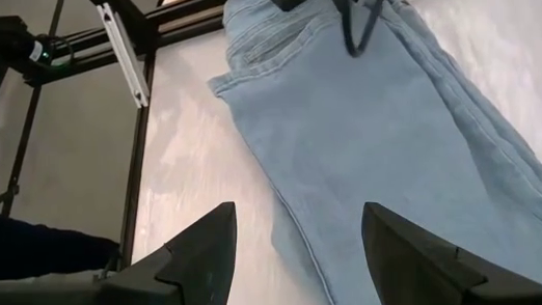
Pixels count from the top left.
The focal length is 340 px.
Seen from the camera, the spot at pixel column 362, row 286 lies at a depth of 32.2 cm.
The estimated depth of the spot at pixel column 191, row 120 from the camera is 47.7 cm.
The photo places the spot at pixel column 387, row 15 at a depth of 39.9 cm.
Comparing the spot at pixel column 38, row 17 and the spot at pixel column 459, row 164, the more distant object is the spot at pixel column 38, row 17.
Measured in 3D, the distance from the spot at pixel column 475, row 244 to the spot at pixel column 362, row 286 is 10.9 cm.
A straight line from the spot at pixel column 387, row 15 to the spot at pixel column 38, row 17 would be 262.3 cm long.
